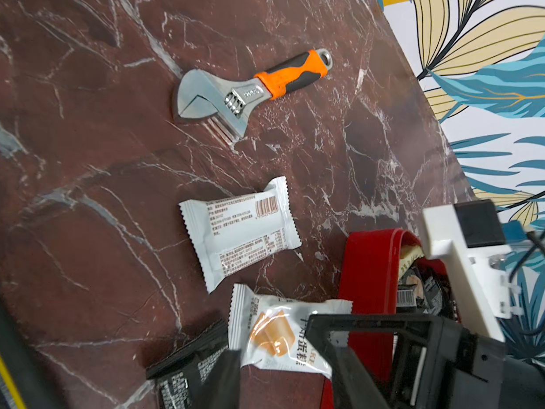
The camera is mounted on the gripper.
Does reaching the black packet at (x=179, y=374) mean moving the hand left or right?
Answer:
Left.
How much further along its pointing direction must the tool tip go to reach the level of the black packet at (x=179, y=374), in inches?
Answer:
1.7in.
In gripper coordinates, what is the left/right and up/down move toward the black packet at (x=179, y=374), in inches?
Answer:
2.4in to the left / 2.9in down.
